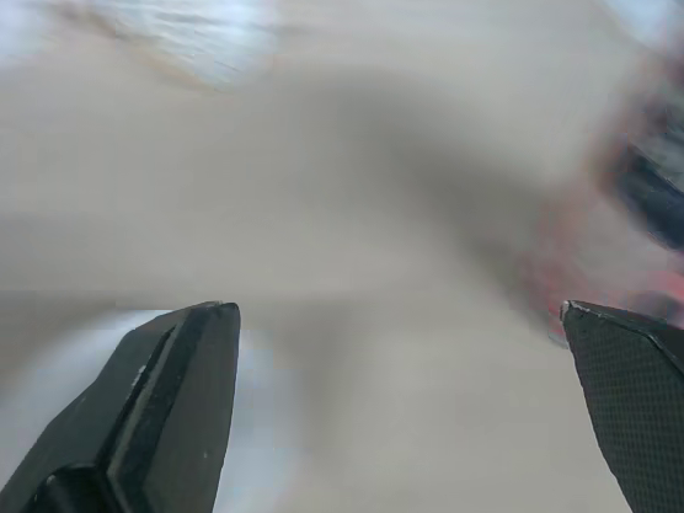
**If you stretched a string from the spot at pixel (x=191, y=362) straight to the spot at pixel (x=197, y=91), how long would it be? Give it in centimeters.**
18.0

**Distance of the spot at pixel (x=634, y=406) relative to the spot at pixel (x=219, y=329)? Give it in centimeters.**
7.1

**Is the gap between the camera and the spot at pixel (x=634, y=406) smaller than 20 centimeters?**
Yes

